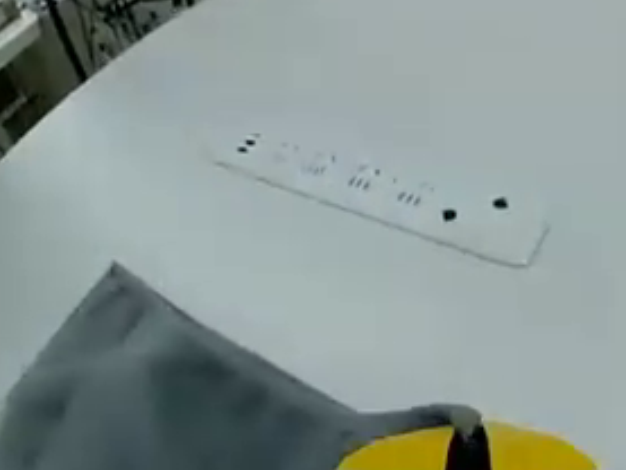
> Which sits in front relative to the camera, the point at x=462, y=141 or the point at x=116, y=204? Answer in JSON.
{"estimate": "point at x=462, y=141"}
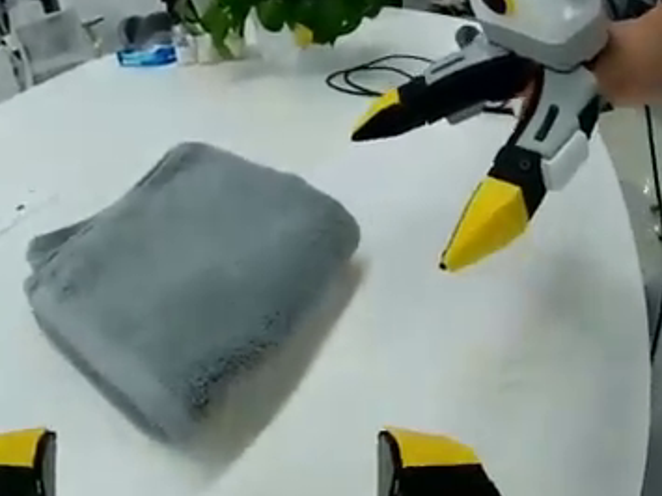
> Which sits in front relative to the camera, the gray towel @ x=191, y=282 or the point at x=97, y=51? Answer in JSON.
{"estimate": "gray towel @ x=191, y=282"}
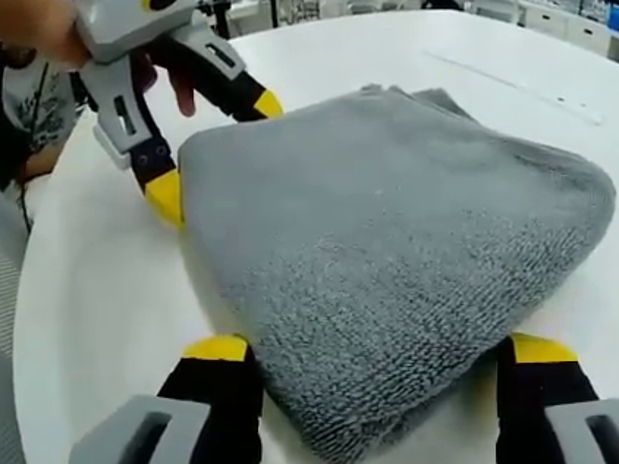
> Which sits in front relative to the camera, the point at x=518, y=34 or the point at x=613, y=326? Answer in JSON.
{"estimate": "point at x=613, y=326"}
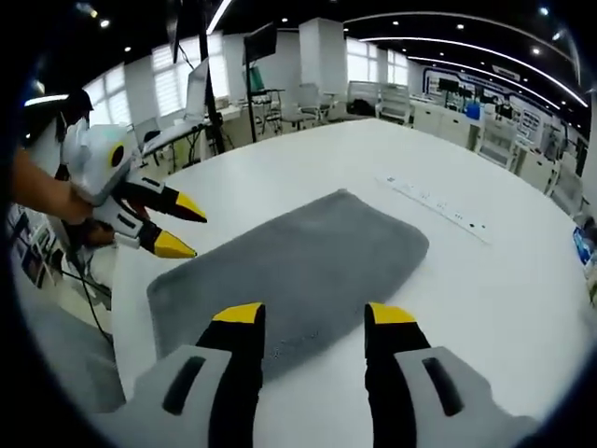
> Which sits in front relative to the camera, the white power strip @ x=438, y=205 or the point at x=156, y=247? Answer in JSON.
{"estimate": "point at x=156, y=247"}
